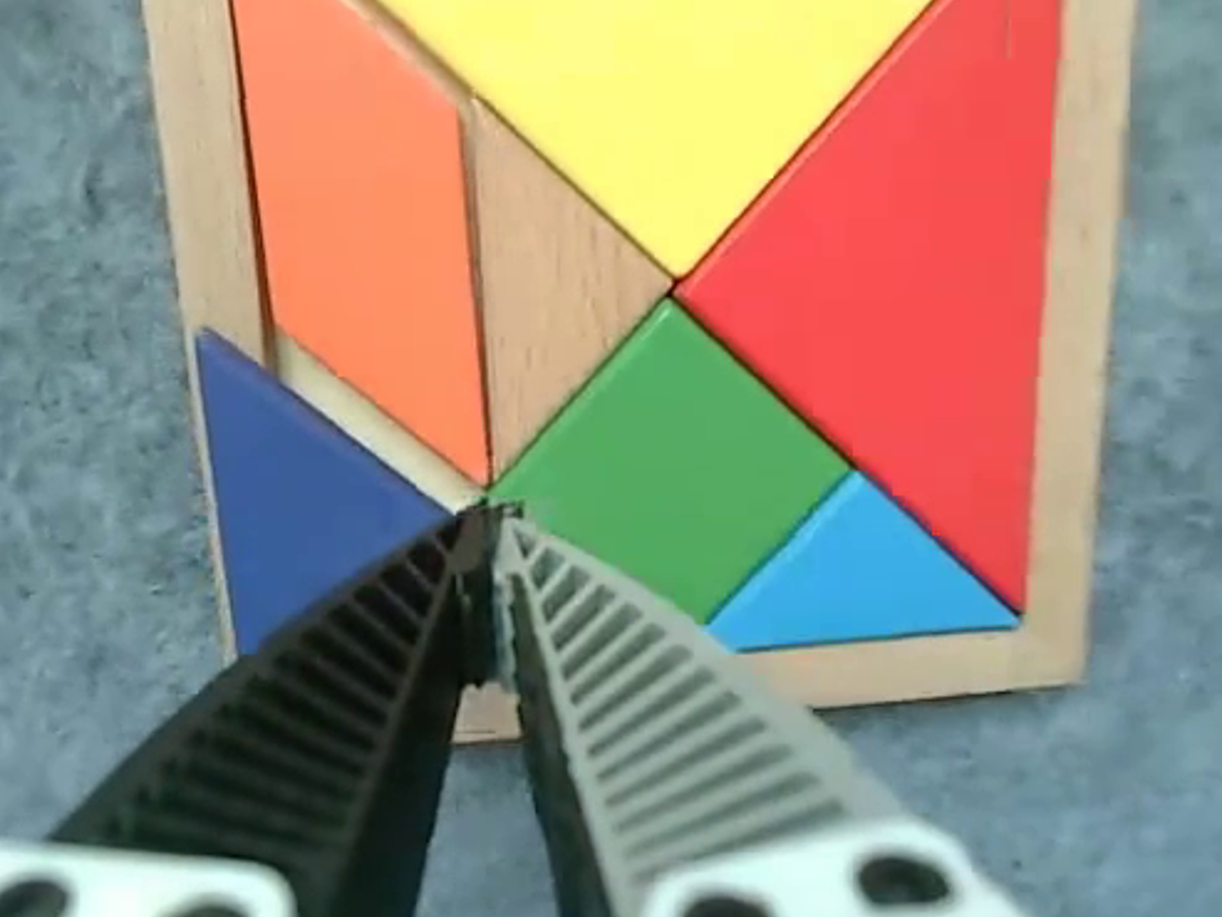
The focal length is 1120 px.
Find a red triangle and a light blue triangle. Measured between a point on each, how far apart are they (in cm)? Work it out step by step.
Red triangle: at (873, 283), depth ≈ 14.3 cm
Light blue triangle: at (858, 576), depth ≈ 15.2 cm
Offset in the image plane ≈ 3.9 cm
Depth offset = 15.2 − 14.3 = 0.9 cm
Straight-line distance = √(offset in the image plane² + depth offset²) = √(3.9² + 0.9²) = 4.0 cm
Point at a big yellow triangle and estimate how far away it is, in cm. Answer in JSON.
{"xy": [665, 16], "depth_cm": 13.5}
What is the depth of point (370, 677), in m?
0.10
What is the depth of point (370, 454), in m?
0.15
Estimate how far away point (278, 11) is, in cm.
13.2
